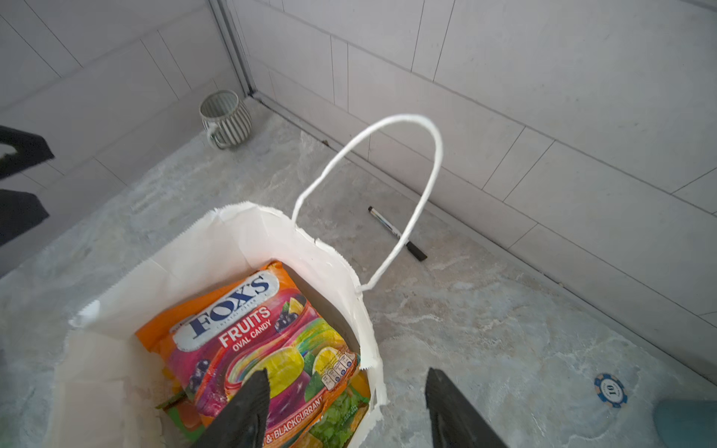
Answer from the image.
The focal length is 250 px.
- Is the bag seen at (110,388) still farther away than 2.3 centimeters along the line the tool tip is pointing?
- yes
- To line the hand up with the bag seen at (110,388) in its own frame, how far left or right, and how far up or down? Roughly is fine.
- left: 17 centimeters / down: 8 centimeters
